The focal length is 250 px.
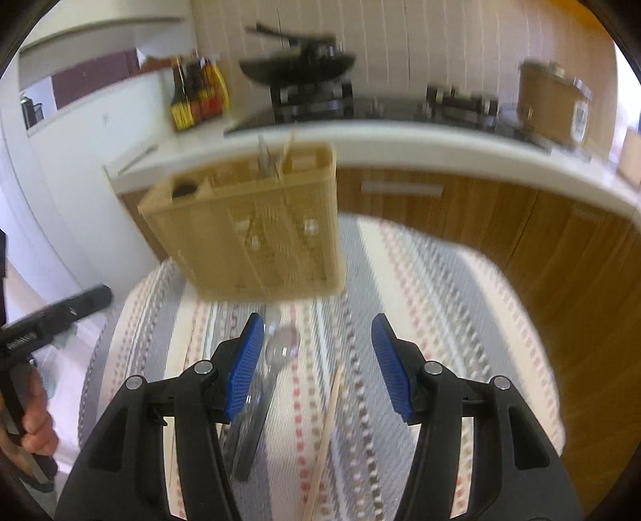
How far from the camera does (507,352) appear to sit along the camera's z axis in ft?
0.610

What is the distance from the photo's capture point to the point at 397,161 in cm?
35.4

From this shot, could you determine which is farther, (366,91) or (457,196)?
(366,91)

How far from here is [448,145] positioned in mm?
316

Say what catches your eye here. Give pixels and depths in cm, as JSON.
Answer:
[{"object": "striped tablecloth", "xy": [420, 303], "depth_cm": 24.7}, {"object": "wooden chopstick", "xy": [326, 432], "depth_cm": 17.2}, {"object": "beige utensil holder", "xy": [257, 229], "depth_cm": 19.9}, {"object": "spoon", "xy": [280, 345], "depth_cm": 23.7}]

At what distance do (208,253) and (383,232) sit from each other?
0.225 metres

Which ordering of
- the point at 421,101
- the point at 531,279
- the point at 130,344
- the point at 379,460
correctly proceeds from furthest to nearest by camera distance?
1. the point at 421,101
2. the point at 531,279
3. the point at 130,344
4. the point at 379,460

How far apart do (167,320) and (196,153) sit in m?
0.307

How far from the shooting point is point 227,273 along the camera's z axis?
0.799ft

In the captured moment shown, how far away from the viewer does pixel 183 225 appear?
0.641 feet

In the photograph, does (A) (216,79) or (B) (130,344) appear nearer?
(B) (130,344)

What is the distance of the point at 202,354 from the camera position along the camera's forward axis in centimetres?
23.6

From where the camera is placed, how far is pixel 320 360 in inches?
8.69

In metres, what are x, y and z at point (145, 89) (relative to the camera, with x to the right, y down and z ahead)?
(-0.543, -0.533, 0.483)

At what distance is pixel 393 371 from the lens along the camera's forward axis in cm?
8.4

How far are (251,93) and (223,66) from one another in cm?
18.1

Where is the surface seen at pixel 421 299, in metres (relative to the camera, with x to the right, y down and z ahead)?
(0.111, 0.043, 0.250)

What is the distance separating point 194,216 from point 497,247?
56.8cm
